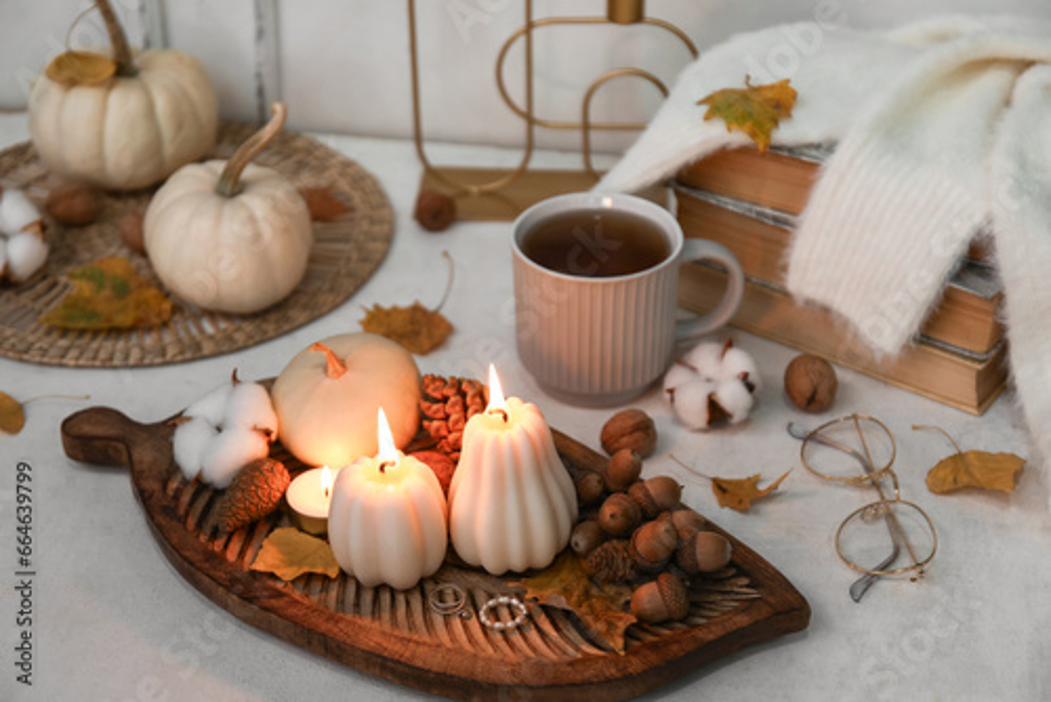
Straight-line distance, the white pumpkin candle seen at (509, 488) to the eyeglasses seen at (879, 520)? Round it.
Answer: 0.19 m
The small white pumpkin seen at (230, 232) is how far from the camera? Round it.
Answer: 0.91 m
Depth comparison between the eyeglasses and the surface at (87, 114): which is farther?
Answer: the surface at (87, 114)
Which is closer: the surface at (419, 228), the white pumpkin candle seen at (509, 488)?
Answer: the white pumpkin candle seen at (509, 488)
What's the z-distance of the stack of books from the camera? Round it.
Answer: 0.92 m
